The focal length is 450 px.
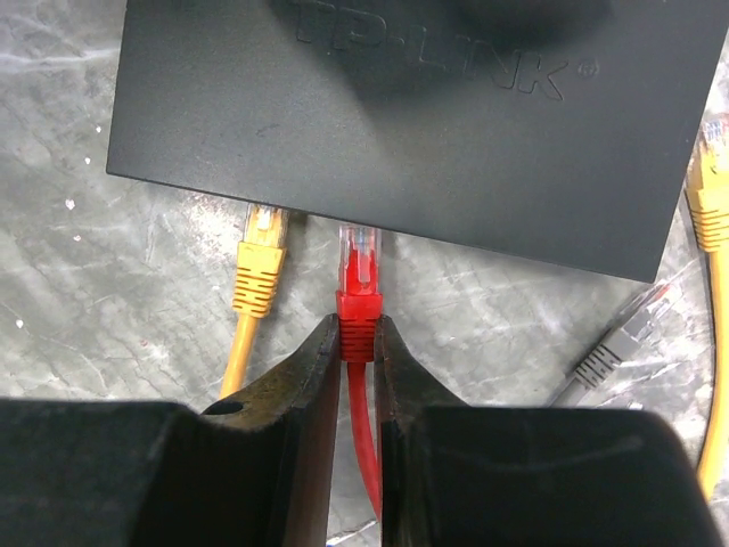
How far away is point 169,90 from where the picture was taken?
11.9 cm

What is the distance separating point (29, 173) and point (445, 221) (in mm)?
133

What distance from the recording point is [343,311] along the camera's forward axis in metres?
0.136

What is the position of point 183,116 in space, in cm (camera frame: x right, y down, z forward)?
(-5.1, -4.2, 12.0)

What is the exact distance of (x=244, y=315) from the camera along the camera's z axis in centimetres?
14.1

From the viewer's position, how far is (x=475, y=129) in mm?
121

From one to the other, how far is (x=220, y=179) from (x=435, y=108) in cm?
6.1

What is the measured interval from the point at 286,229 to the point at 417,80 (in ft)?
0.186

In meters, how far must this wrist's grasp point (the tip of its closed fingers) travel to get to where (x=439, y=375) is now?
0.035

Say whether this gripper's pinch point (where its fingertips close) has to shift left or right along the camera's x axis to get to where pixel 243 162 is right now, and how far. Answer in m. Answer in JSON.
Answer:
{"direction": "left", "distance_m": 0.030}

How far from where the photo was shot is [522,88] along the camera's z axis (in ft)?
0.395

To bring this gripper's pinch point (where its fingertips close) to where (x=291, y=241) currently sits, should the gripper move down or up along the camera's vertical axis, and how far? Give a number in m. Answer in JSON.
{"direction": "up", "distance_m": 0.028}

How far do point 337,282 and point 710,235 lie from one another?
0.126m

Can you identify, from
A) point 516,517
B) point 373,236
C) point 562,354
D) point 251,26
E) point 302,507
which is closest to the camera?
point 516,517

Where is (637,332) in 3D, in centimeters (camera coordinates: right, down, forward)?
(8.6, 2.0, 14.5)

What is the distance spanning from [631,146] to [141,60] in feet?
0.444

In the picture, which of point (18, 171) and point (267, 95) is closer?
point (267, 95)

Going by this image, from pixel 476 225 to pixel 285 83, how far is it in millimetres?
64

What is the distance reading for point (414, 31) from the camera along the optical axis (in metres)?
0.117

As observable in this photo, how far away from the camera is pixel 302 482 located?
0.072 metres

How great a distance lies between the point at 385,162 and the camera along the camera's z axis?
12.2cm

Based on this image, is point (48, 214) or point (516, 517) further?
point (48, 214)

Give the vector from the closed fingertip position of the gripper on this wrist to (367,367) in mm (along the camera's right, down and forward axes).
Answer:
(3, 14, 2)

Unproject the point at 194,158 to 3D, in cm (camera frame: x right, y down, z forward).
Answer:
(-4.9, -3.1, 12.2)

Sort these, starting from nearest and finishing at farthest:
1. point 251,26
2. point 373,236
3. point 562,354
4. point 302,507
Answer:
point 302,507 → point 251,26 → point 373,236 → point 562,354

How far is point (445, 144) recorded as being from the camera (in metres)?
0.122

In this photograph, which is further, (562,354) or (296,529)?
(562,354)
